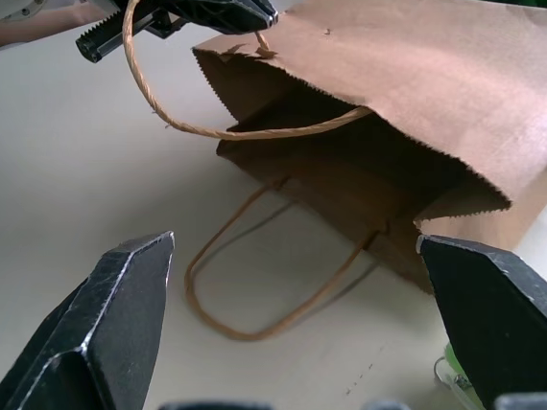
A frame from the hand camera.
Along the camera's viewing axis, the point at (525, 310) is 0.065 m out.
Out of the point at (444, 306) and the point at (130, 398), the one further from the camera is the point at (444, 306).
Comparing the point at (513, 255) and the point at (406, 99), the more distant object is the point at (406, 99).
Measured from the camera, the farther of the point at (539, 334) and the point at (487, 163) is the point at (487, 163).
